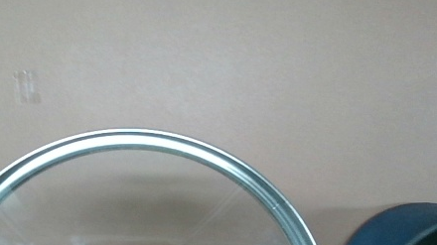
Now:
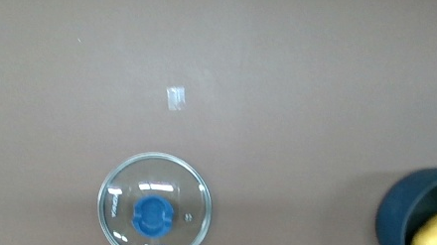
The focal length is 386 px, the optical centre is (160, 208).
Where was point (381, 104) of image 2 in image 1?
[342, 105]
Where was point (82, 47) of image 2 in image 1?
out of view
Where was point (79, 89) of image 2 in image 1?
out of view
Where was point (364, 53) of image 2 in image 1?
[315, 24]
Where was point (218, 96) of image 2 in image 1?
[91, 85]
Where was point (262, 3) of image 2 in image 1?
out of view
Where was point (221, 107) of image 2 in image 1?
[98, 103]
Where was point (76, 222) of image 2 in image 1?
out of view
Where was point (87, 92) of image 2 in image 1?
out of view
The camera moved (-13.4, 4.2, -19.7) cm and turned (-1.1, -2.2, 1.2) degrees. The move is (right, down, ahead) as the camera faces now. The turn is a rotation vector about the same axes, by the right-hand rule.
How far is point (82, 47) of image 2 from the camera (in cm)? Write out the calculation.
Same point in image 1: out of view, so can't triangulate
Estimated depth ≈ 54.5 cm
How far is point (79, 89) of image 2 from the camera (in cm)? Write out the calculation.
Same point in image 1: out of view, so can't triangulate
Estimated depth ≈ 55.7 cm
